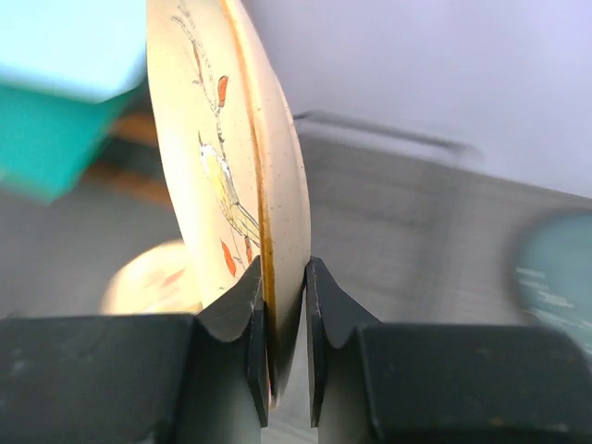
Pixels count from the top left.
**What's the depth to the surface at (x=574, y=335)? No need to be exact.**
45 centimeters.

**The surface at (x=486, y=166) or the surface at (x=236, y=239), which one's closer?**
The surface at (x=236, y=239).

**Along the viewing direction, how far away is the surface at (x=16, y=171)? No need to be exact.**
46 centimeters.

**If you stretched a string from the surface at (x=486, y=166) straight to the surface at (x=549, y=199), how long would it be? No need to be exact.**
10 centimeters.

